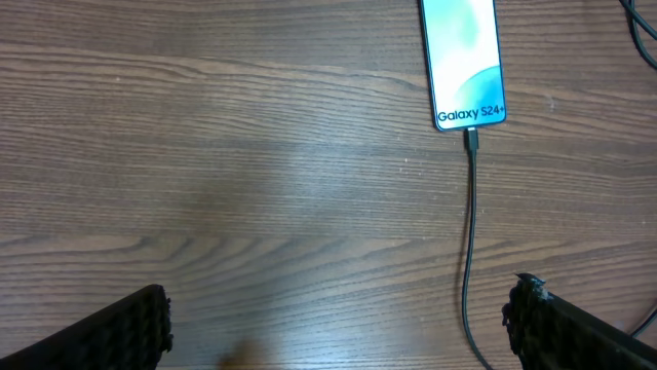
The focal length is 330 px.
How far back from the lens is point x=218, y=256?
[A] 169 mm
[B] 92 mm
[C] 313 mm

C

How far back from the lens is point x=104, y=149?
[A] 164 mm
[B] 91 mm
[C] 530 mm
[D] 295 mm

D

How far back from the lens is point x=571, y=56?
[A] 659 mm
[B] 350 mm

B

